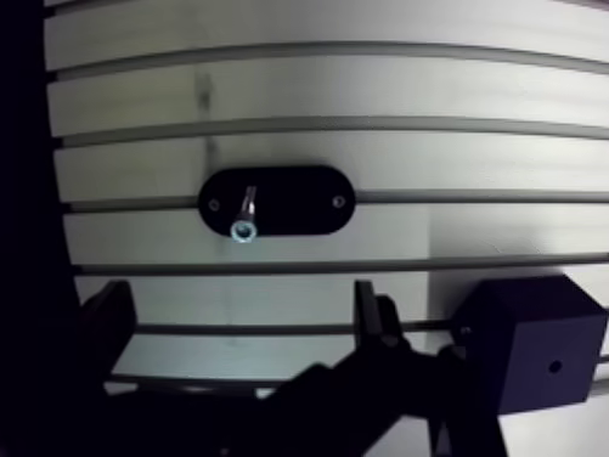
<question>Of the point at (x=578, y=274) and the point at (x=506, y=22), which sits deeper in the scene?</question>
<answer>point at (x=578, y=274)</answer>
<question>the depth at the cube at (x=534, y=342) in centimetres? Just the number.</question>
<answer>26.3</answer>
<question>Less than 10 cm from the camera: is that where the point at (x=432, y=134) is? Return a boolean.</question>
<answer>False</answer>
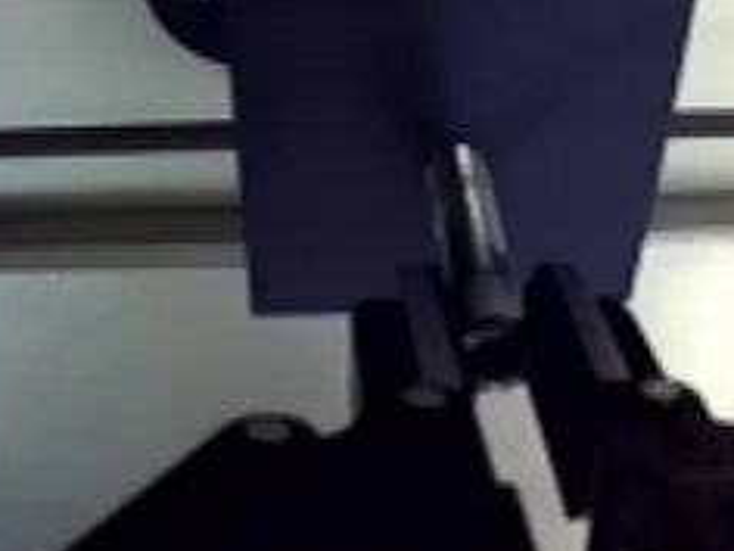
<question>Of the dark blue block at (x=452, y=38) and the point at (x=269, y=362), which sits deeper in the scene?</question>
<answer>point at (x=269, y=362)</answer>
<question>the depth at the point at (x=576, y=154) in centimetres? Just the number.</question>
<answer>20.3</answer>
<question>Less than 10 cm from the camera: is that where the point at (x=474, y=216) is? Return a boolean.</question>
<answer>False</answer>
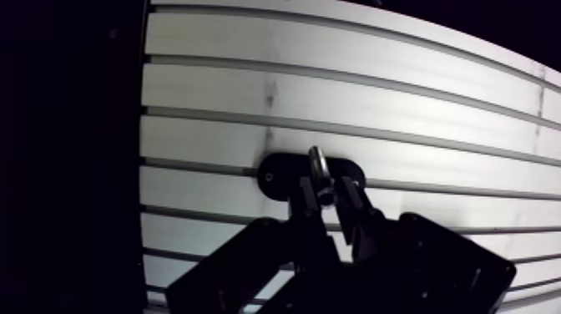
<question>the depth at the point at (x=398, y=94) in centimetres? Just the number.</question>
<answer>29.2</answer>
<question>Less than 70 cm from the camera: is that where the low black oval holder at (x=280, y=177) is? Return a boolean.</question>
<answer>True</answer>
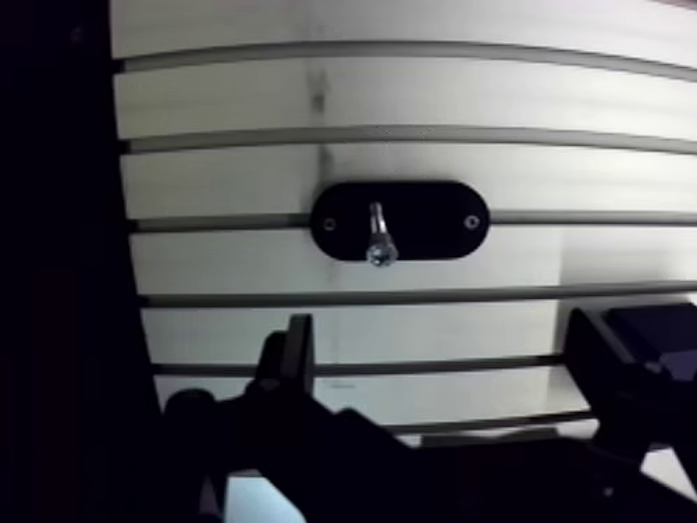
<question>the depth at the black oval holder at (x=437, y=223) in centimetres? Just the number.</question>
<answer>30.4</answer>
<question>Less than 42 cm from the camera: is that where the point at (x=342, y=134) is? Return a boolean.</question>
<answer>True</answer>
